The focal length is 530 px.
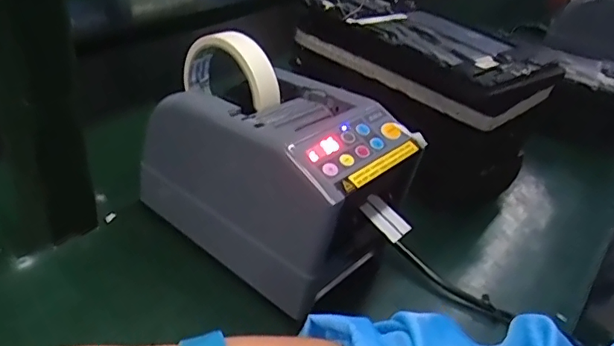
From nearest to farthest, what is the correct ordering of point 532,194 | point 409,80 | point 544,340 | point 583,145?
point 544,340
point 409,80
point 532,194
point 583,145

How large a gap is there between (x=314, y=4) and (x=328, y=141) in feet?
1.041

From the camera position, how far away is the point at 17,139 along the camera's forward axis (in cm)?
38.6

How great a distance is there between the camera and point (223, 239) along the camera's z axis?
0.408 meters

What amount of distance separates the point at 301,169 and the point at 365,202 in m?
0.058

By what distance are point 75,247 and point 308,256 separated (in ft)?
0.671

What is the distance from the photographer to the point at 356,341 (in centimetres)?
24.8

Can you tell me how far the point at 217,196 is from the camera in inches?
15.64

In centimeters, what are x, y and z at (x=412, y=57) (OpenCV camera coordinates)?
(10.4, -11.4, 52.4)

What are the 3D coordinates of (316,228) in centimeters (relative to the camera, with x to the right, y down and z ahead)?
(0.6, 3.5, 33.9)

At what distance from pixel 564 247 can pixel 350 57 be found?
0.299 m

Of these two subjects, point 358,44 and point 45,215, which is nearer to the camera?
point 45,215

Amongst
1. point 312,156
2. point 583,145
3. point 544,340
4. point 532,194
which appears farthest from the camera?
point 583,145

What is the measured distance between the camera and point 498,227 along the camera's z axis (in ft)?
1.764

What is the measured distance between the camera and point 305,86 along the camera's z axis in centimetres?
42.7

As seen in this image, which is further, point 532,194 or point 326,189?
point 532,194

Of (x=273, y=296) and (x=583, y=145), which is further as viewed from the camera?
(x=583, y=145)

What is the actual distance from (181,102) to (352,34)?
25.4 cm

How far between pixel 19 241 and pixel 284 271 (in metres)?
0.219

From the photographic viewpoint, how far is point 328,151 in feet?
1.138

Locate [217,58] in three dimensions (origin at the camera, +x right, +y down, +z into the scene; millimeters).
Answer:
(-75, -97, 449)

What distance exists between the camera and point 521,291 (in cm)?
45.9

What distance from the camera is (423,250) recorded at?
453 mm
